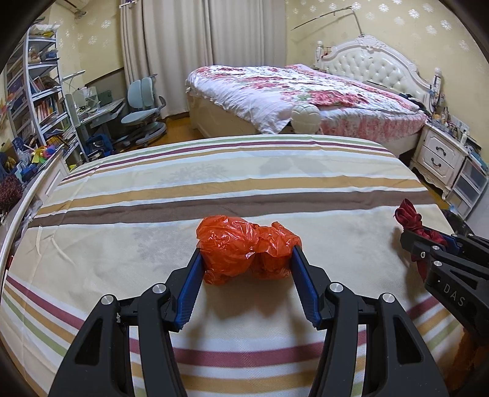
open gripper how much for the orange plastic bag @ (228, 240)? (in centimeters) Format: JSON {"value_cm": 3.1}
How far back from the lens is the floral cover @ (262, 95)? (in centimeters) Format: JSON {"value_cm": 58.6}
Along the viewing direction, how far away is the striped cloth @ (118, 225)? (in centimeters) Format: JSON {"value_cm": 17.9}
